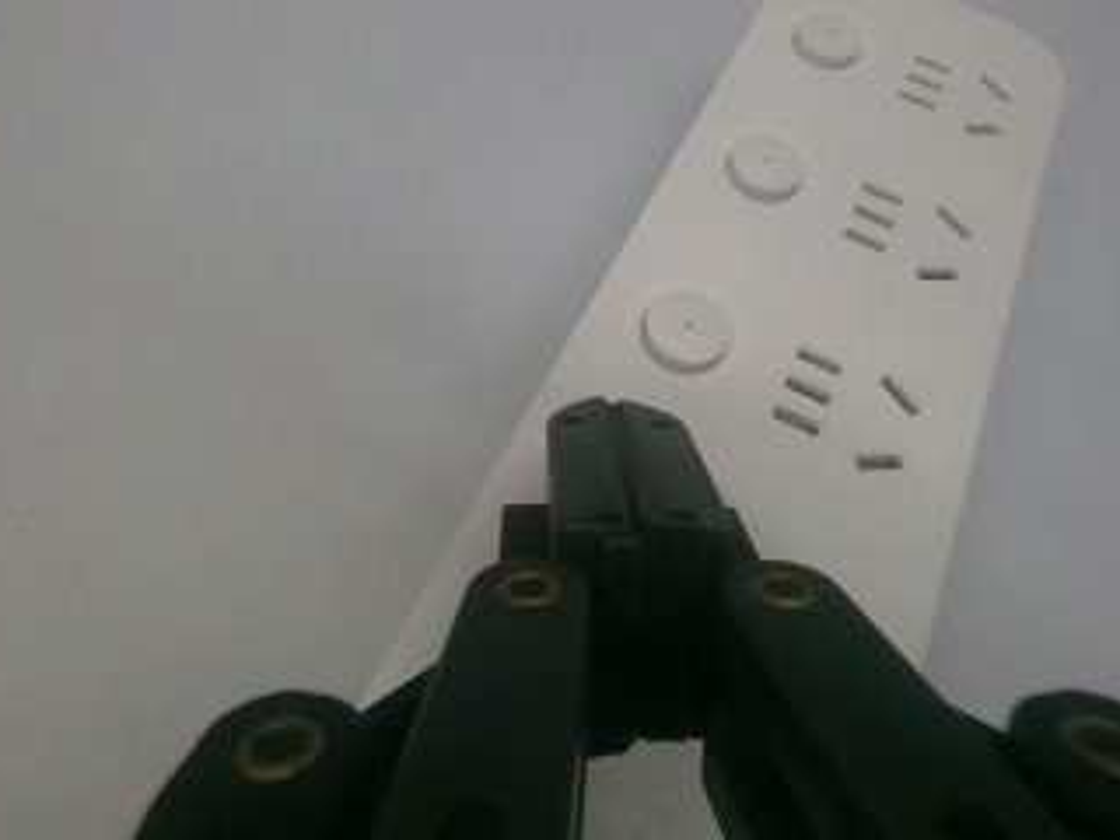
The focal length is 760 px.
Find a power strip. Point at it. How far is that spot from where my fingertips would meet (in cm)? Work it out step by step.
Where the fingertips would meet: pixel (584, 464), depth ≈ 11.2 cm
Power strip: pixel (796, 320), depth ≈ 13.5 cm
Ahead = object depth − fingertip depth = 13.5 − 11.2 = 2.3 cm
Right of the fingertips ≈ 3.9 cm
Down from the fingertips ≈ -2.4 cm
Distance = √(ahead² + right² + down²) = √(2.3² + 3.9² + (-2.4)²) = 5.1 cm
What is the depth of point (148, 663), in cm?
12.7
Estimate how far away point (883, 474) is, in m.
0.122
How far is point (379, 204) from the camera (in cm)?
17.5
